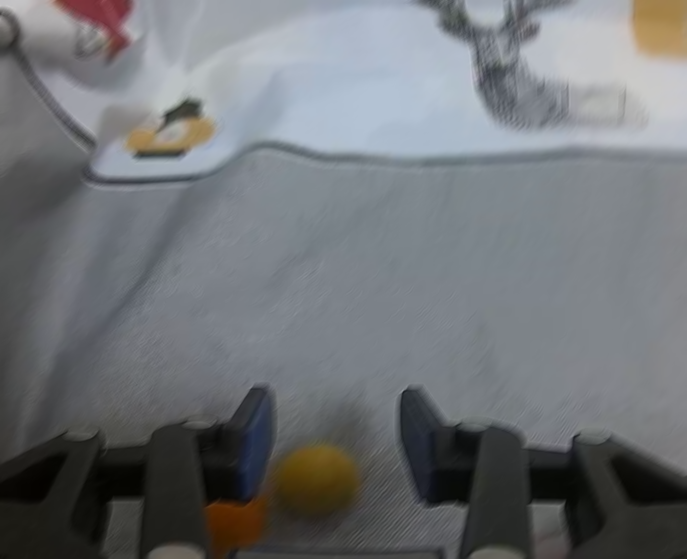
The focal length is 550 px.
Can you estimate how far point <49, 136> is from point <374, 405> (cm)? 19.7
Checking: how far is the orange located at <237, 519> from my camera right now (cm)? 16.2
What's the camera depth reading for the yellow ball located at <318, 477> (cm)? 18.0
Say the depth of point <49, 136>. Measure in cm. 23.2
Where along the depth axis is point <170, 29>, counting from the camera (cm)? 36.5
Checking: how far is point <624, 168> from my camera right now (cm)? 30.2
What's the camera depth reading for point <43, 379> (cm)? 22.9
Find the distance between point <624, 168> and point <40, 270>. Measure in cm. 33.8
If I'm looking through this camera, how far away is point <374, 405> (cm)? 21.8
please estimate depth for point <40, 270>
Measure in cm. 24.6
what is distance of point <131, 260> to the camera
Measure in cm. 26.6
